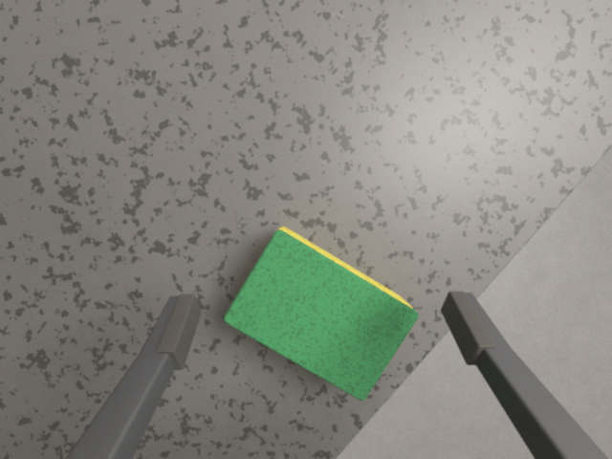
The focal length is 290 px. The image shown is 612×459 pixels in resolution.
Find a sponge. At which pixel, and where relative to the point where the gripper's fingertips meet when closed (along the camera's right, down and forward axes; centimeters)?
(321, 314), offset (0.1, 1.4, 2.8)

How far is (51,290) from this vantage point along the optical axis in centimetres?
18.7

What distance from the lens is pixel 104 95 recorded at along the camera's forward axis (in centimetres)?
17.8

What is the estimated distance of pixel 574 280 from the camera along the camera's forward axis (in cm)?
90.8

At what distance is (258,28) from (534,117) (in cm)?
17.9

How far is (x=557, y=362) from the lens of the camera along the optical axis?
0.929m

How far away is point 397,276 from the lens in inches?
7.44

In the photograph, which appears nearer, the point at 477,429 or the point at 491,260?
the point at 491,260

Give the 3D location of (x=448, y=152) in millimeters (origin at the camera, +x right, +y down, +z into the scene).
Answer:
(89, -48, 183)

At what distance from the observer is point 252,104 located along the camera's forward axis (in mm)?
180

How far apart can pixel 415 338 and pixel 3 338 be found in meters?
0.269

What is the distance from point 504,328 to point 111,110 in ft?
3.668

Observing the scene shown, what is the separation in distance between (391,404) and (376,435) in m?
0.117

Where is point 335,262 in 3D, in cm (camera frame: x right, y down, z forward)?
(1.6, 1.8, 15.7)

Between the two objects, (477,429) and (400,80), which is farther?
(477,429)

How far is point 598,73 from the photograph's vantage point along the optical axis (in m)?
0.181

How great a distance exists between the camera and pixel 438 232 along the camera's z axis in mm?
187
